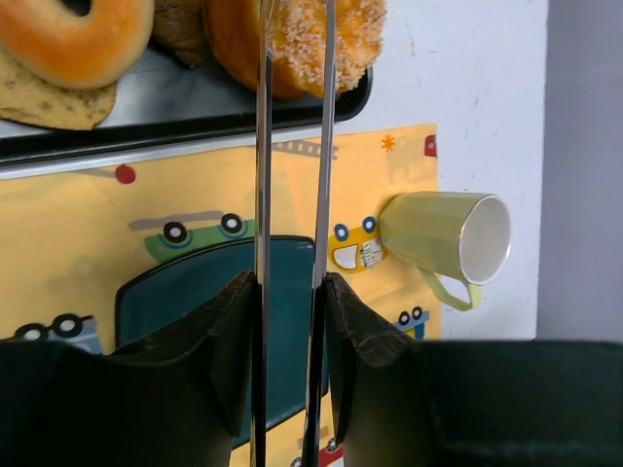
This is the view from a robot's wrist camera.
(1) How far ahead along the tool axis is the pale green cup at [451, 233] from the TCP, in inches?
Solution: 5.0 in.
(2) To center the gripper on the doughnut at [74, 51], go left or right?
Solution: Left.
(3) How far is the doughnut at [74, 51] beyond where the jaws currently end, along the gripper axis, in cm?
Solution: 11.4 cm.
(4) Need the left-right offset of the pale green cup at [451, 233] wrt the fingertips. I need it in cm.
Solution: 12.9 cm right.
